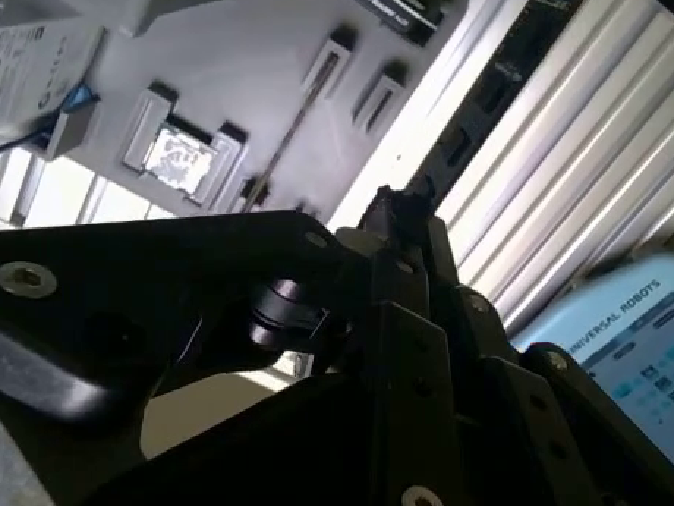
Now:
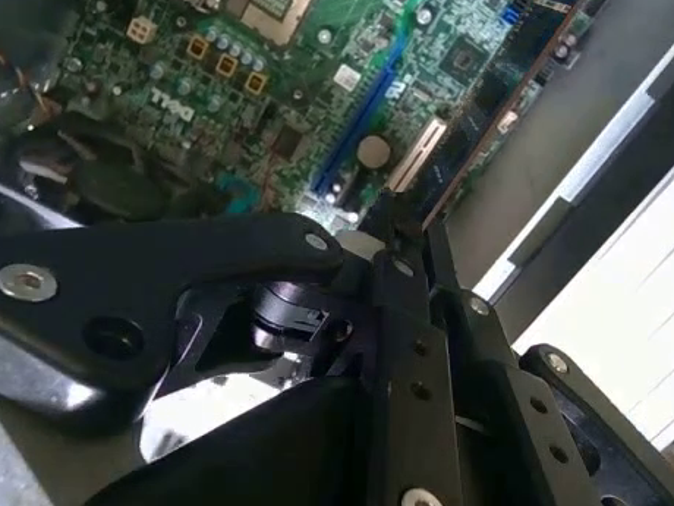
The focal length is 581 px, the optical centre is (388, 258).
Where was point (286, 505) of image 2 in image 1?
on the gripper
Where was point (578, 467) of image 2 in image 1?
on the gripper
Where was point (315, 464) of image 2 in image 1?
on the gripper
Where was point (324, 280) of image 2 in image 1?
on the gripper
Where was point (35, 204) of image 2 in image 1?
out of view
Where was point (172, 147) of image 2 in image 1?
out of view
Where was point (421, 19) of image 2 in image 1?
out of view
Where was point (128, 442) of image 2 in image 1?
on the gripper
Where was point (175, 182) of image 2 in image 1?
out of view
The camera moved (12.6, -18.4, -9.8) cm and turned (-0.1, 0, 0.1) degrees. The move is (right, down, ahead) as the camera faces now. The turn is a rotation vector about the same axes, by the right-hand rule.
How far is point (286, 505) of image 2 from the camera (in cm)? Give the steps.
In image 1: it moves with the camera, so can't triangulate
Estimated depth: about 6.6 cm
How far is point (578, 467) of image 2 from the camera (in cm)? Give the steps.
In image 1: it moves with the camera, so can't triangulate
Estimated depth: about 8.0 cm
